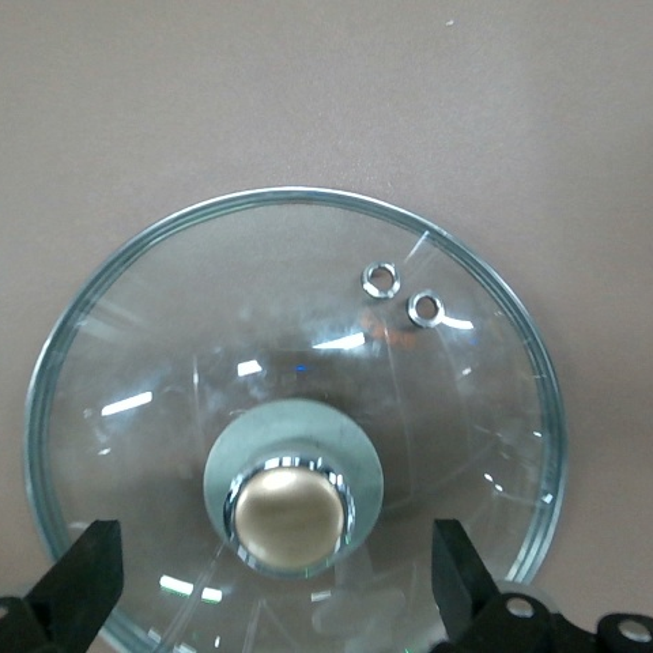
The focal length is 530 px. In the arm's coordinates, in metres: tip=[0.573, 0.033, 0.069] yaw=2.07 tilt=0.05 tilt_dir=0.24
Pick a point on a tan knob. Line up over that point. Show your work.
Tan knob: pixel (287, 509)
Going straight down, the gripper lands at: (282, 507)
Offset right in the picture ≈ 0.002 m
Offset up in the picture ≈ 0.000 m
Picture right, in the arm's axes = (cos(yaw), sin(yaw)) = (cos(2.07), sin(2.07)) = (-0.479, 0.878)
Picture up, in the arm's axes = (-sin(yaw), cos(yaw)) = (-0.878, -0.479)
Move = offset right * picture right + offset up * picture up = 0.002 * (-0.479, 0.878) + 0.000 * (-0.878, -0.479) = (-0.001, 0.002) m
New position = tip + move = (0.573, 0.033) + (-0.001, 0.002) = (0.572, 0.035) m
Length of the move = sqrt((-0.001)^2 + 0.002^2) = 0.002 m
Lined up already (within 0.02 m)? 0.002 < 0.02, so yes
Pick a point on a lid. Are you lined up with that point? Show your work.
Lid: pixel (294, 377)
Going straight down, the gripper lands at: (282, 507)
Offset right in the picture ≈ 0.003 m
Offset up in the picture ≈ 0.033 m
Picture right, in the arm's axes = (cos(yaw), sin(yaw)) = (cos(2.07), sin(2.07)) = (-0.479, 0.878)
Picture up, in the arm's axes = (-sin(yaw), cos(yaw)) = (-0.878, -0.479)
Move = offset right * picture right + offset up * picture up = 0.003 * (-0.479, 0.878) + 0.033 * (-0.878, -0.479) = (-0.030, -0.013) m
New position = tip + move = (0.573, 0.033) + (-0.030, -0.013) = (0.543, 0.020) m
Length of the move = sqrt((-0.030)^2 + (-0.013)^2) = 0.033 m
Lined up (within 0.02 m)? 0.033 >= 0.02, so no
